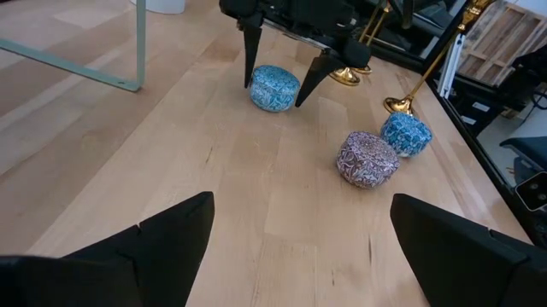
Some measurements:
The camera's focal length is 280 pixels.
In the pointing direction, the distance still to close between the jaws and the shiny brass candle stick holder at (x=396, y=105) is 39.6 cm.
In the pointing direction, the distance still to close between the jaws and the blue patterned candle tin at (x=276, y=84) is 25.3 cm.
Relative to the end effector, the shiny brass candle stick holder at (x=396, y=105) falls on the right.
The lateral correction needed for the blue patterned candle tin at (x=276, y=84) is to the left.
